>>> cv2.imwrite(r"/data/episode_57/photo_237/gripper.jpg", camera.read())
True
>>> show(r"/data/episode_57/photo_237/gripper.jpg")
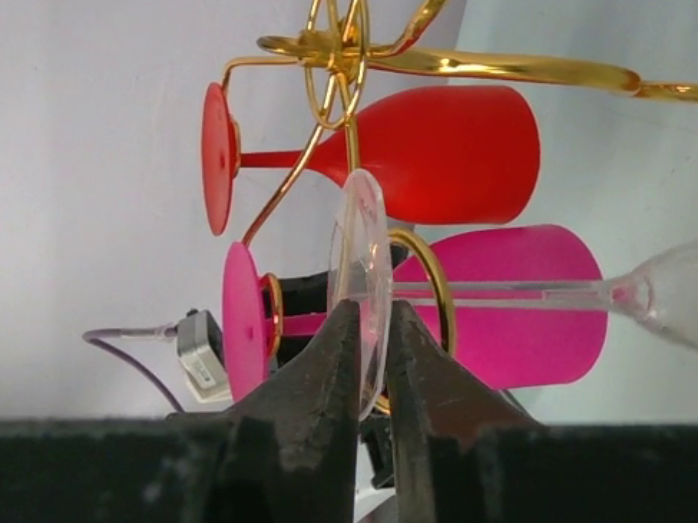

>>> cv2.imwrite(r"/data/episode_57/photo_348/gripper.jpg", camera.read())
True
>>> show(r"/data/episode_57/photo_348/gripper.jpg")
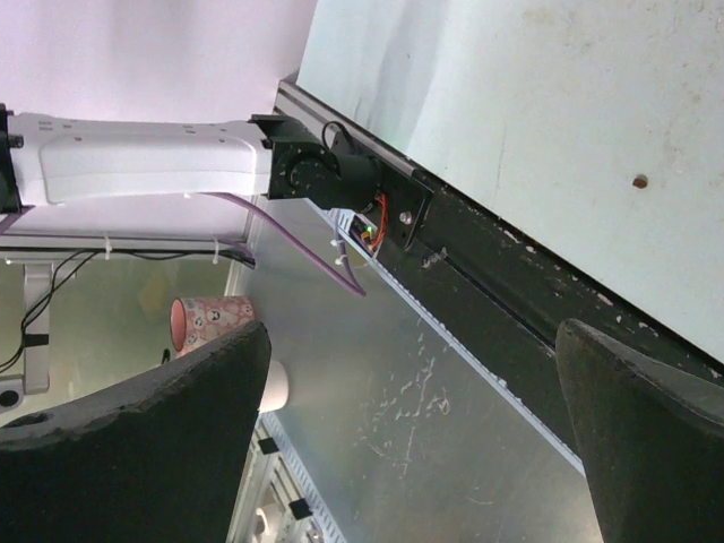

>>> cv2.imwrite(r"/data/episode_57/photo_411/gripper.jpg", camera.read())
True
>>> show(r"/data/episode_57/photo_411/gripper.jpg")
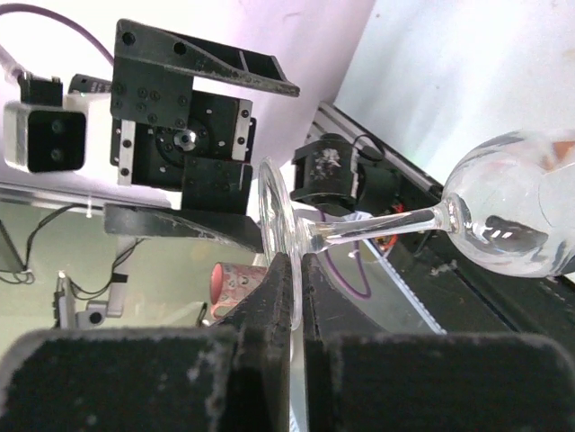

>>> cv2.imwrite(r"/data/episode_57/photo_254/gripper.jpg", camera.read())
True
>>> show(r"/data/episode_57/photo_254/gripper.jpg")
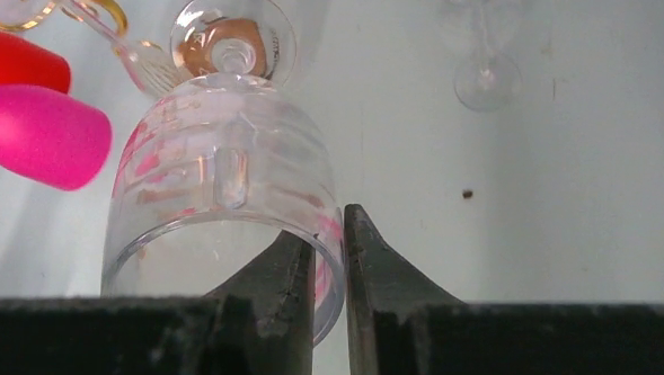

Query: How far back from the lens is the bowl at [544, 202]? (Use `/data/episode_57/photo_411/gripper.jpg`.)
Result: I'd say 148 millimeters.
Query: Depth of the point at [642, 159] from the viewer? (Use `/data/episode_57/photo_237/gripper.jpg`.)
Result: 474 millimeters from the camera.
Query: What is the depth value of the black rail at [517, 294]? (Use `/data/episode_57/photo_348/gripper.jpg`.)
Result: 412 millimeters.
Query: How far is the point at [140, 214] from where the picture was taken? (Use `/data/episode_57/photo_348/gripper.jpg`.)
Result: About 786 millimeters from the camera.
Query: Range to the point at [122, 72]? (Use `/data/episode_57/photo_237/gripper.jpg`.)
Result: The point at [122, 72] sits about 650 millimeters away.
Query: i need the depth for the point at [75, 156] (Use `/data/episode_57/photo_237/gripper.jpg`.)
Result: It's 676 millimeters away.
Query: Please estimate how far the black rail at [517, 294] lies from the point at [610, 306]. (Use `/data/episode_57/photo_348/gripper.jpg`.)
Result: Estimated: 84 millimeters.
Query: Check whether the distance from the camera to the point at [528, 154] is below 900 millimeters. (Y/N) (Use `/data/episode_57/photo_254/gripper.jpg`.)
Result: Y
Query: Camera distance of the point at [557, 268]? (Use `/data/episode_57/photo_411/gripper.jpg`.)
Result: About 157 millimeters.
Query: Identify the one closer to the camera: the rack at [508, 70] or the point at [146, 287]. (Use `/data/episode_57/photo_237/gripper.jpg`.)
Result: The rack at [508, 70] sits closer.
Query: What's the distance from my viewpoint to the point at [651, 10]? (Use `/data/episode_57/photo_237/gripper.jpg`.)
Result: 461 millimeters or so.
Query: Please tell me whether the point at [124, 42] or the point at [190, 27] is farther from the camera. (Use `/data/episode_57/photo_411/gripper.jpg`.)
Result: The farther one is the point at [190, 27].
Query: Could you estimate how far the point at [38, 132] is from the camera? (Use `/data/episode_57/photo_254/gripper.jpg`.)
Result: I'd estimate 382 millimeters.
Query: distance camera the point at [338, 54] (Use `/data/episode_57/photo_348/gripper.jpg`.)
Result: It's about 648 millimeters away.
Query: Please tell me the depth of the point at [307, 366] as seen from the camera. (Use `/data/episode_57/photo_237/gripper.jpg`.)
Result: About 98 millimeters from the camera.
